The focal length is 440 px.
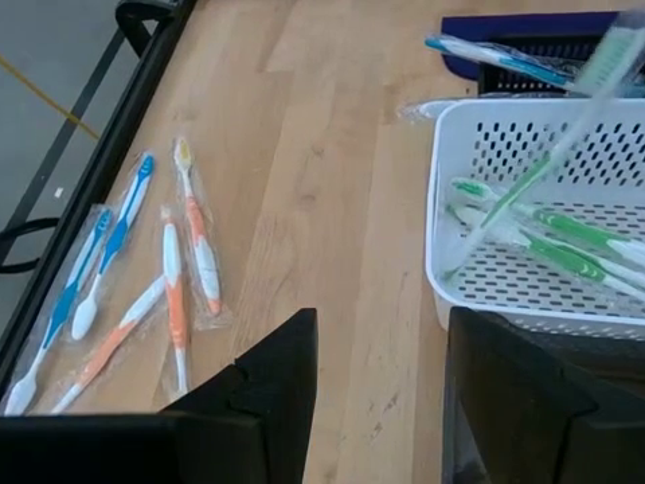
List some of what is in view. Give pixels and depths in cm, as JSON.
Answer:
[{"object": "toothbrushes", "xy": [141, 307], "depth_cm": 34.9}]

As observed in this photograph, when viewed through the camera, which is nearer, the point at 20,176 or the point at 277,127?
the point at 277,127

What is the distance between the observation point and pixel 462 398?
95 mm

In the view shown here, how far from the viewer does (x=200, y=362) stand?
323 mm

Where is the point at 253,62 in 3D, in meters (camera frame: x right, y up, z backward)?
(-0.075, 0.195, -0.478)

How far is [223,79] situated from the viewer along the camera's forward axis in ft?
1.546

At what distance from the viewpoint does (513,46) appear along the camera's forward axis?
1.147 feet

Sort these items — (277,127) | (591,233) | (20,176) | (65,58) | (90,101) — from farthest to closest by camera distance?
(65,58) → (90,101) → (20,176) → (277,127) → (591,233)

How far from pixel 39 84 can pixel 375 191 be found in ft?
7.136

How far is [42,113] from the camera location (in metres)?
1.876

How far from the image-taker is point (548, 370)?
0.070 m

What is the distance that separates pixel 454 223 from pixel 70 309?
311 millimetres

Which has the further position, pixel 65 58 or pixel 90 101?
pixel 65 58

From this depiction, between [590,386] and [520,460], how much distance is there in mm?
18

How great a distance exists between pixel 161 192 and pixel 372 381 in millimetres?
258

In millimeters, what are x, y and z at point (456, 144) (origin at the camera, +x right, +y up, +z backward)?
(95, 69, -305)

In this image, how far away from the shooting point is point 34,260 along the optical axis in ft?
4.682

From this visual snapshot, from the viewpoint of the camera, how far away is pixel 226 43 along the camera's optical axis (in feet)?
1.646
